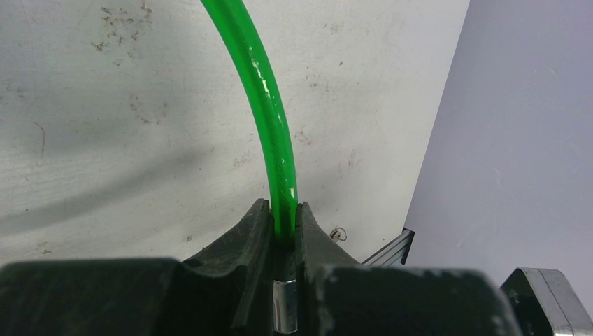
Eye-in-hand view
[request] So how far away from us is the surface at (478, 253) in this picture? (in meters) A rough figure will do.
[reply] 0.60 meters.
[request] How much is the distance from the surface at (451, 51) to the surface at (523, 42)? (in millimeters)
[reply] 116 millimeters.
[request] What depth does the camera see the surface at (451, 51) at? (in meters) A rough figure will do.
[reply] 0.49 meters.
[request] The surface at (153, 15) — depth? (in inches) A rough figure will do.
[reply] 7 inches.
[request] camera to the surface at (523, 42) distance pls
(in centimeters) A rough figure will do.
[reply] 49 centimeters.
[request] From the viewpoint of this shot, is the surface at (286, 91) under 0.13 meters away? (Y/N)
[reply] N.
